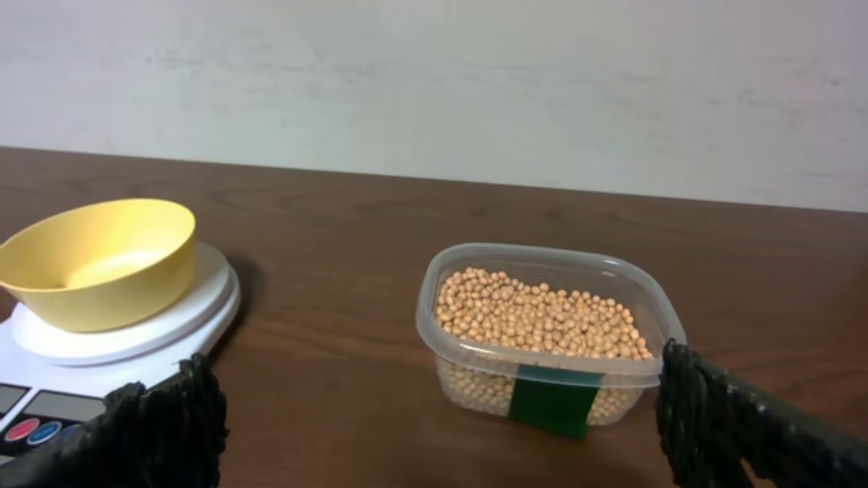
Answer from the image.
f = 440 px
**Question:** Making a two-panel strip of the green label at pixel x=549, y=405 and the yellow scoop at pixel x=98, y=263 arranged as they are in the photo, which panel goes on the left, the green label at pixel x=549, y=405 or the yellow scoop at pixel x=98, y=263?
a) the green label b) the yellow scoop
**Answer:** b

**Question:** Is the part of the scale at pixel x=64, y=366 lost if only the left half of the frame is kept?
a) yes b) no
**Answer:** b

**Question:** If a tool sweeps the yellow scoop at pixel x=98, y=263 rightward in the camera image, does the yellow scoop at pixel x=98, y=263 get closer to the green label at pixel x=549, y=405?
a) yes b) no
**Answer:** a

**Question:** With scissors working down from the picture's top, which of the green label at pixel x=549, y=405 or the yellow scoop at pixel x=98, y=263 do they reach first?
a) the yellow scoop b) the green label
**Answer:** a

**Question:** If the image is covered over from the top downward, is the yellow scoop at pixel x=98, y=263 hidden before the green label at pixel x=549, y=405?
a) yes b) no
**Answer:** a

